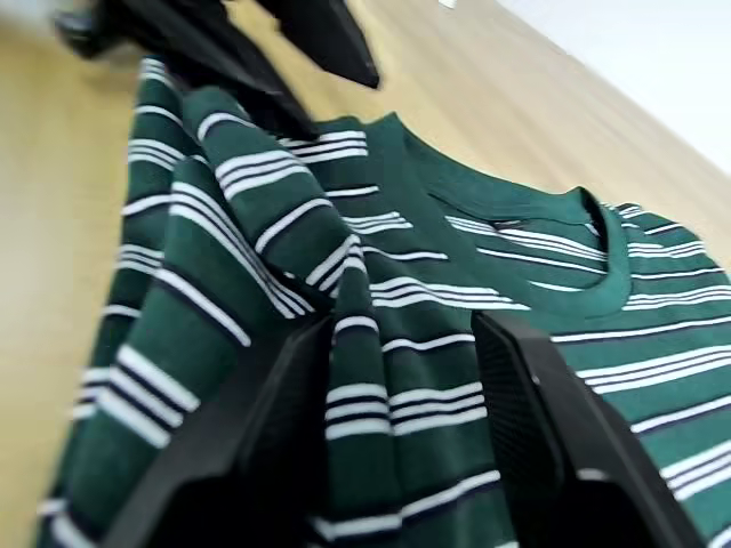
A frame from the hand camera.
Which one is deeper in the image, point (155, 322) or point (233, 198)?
point (233, 198)
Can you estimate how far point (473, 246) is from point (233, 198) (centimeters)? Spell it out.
twelve centimetres
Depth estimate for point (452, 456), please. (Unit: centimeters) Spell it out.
ten centimetres
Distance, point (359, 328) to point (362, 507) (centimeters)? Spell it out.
four centimetres
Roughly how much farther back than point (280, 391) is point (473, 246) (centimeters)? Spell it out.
eleven centimetres
